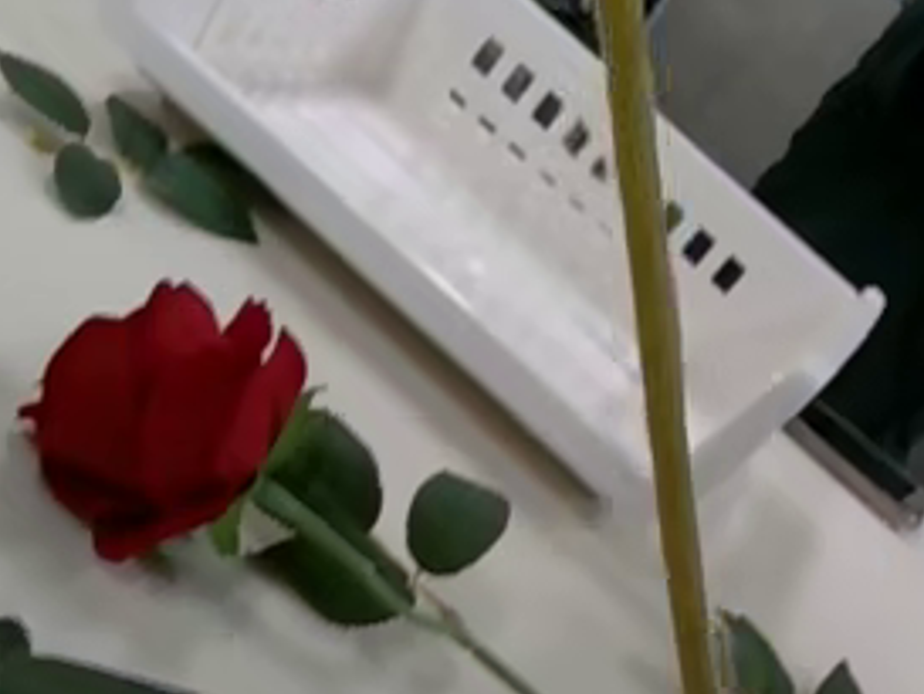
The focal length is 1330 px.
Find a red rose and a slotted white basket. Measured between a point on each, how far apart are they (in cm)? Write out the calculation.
Red rose: at (157, 424), depth ≈ 37.3 cm
Slotted white basket: at (360, 62), depth ≈ 80.0 cm
Offset across the image ≈ 25.3 cm
Depth offset = 80.0 − 37.3 = 42.7 cm
Straight-line distance = √(offset across the image² + depth offset²) = √(25.3² + 42.7²) = 49.6 cm
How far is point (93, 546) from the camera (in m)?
0.386
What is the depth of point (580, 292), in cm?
80.6
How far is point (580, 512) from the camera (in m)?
0.614
